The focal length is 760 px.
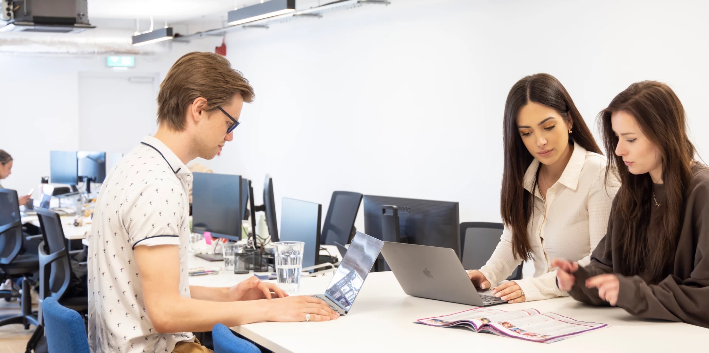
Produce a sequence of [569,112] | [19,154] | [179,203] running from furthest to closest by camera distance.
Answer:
[19,154] → [569,112] → [179,203]

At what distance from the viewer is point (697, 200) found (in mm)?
1976

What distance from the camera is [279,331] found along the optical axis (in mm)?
2005

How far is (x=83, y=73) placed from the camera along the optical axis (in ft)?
34.2

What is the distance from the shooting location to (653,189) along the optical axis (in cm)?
215

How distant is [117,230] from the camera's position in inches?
78.8

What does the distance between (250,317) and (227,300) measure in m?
0.36

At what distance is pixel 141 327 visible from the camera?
6.69 ft

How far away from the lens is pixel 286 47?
8.99 meters

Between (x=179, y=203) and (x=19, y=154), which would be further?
(x=19, y=154)

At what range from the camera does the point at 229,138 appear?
2.24 meters

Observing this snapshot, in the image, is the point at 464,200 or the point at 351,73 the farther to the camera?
the point at 351,73

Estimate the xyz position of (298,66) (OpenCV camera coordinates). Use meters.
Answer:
(-0.63, -1.25, 8.72)

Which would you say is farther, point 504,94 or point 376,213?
point 504,94

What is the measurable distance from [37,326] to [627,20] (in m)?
4.46

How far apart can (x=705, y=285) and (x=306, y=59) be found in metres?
6.95

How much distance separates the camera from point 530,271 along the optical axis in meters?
5.70

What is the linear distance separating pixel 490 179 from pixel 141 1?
16.0 feet

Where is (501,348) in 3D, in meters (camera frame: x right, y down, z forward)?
(0.35, 0.41, 1.80)

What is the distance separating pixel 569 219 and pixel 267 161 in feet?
23.6

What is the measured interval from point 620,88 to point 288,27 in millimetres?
4830

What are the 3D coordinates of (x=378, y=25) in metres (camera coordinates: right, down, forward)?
(0.23, -1.44, 7.36)

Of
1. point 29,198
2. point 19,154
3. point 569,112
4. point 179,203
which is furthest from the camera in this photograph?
point 19,154
